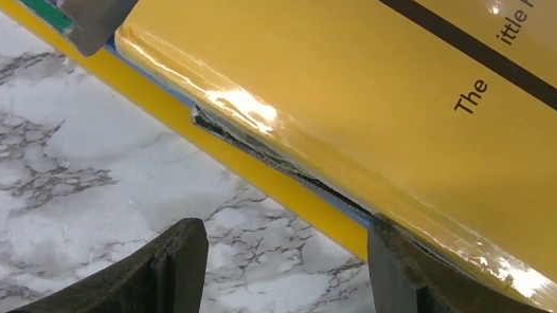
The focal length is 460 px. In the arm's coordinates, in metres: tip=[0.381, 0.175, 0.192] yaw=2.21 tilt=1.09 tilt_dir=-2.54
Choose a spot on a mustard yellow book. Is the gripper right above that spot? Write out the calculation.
Mustard yellow book: at (487, 62)
Spot straight below the gripper: (278, 252)
Offset right in the picture ≈ 0.060 m
Offset up in the picture ≈ 0.047 m
Picture right, in the arm's axes = (cos(yaw), sin(yaw)) = (cos(2.21), sin(2.21)) = (-0.597, 0.803)
Picture up, in the arm's axes = (-sin(yaw), cos(yaw)) = (-0.803, -0.597)
Move = offset right · picture right + offset up · picture up = 0.060 · (-0.597, 0.803) + 0.047 · (-0.803, -0.597) = (-0.074, 0.020) m
Goal = tip + move = (0.381, 0.175) + (-0.074, 0.020) = (0.307, 0.195) m
Length of the move = √((-0.074)² + 0.020²) = 0.077 m
Lined up (within 0.02 m)? 0.077 ≥ 0.02, so no
